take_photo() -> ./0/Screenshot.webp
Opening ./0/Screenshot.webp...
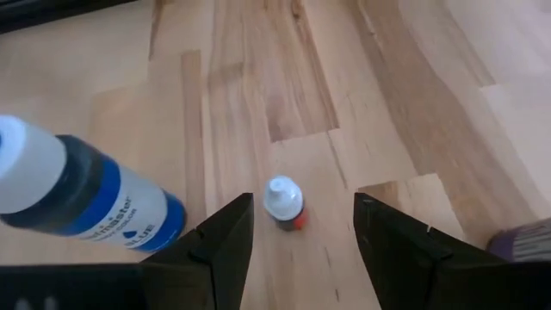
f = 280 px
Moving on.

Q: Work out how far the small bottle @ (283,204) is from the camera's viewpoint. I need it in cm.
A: About 11.9 cm.
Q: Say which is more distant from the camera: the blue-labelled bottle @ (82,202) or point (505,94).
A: The more distant is point (505,94).
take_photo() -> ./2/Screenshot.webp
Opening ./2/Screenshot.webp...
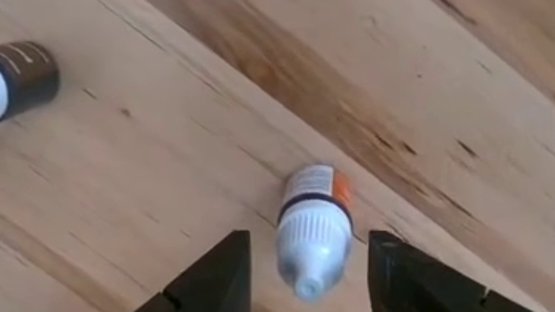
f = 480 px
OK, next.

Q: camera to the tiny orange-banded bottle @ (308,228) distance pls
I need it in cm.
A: It's roughly 10.6 cm from the lens.
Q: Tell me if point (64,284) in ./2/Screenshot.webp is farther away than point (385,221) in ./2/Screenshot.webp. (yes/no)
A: Yes
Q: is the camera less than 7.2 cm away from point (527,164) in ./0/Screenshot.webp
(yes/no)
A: No
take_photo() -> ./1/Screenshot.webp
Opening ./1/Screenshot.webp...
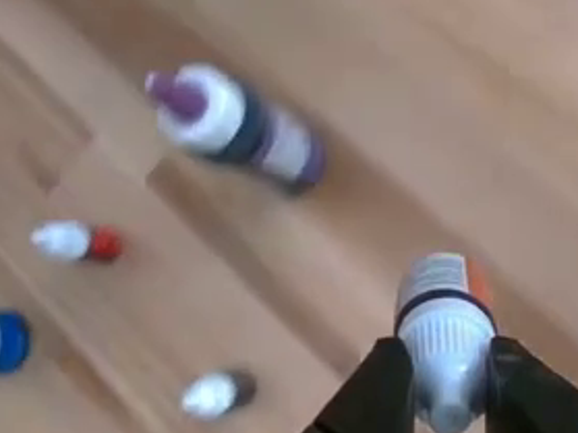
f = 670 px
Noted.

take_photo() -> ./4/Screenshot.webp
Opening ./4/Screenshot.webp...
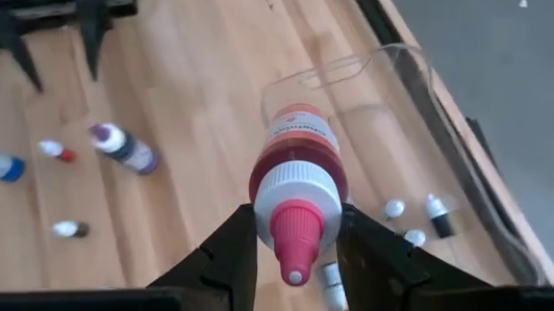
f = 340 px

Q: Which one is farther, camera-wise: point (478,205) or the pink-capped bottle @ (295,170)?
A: The more distant is point (478,205).
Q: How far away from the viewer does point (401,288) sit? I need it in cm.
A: Close to 6.1 cm.
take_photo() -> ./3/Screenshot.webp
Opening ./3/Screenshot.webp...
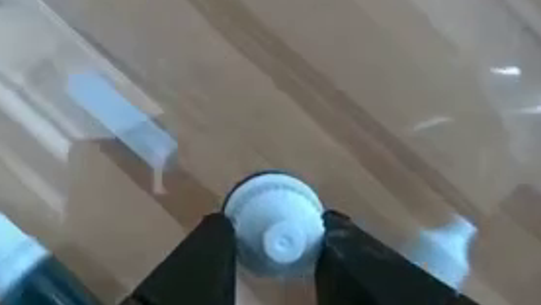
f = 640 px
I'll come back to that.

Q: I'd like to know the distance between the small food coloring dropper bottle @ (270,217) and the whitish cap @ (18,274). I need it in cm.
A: That's roughly 7.6 cm.
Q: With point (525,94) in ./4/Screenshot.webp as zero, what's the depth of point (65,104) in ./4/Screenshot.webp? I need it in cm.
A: Looks like -85.5 cm.
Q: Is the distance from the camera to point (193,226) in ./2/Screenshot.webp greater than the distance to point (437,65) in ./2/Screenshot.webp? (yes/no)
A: Yes
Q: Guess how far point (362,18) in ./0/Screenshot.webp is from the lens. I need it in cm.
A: About 20.9 cm from the camera.
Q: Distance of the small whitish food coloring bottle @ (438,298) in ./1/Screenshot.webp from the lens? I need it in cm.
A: Approximately 11.2 cm.
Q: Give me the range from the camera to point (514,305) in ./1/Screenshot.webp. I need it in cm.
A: Roughly 28.5 cm from the viewpoint.
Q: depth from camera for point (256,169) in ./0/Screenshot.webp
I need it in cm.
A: The camera is 16.9 cm from point (256,169) in ./0/Screenshot.webp.
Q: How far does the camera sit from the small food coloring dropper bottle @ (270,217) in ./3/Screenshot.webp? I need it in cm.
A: Maybe 10.0 cm.
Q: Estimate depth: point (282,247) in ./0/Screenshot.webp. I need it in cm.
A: 14.8 cm.
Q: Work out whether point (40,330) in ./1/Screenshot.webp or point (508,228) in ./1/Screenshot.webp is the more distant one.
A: It's point (40,330) in ./1/Screenshot.webp.
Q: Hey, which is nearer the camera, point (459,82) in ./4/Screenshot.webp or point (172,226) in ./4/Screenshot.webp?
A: Point (172,226) in ./4/Screenshot.webp is nearer.
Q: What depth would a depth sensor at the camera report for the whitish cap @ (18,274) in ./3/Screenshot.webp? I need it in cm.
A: I'd say 14.4 cm.
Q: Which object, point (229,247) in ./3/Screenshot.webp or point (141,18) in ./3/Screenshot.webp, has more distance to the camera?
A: Probably point (141,18) in ./3/Screenshot.webp.
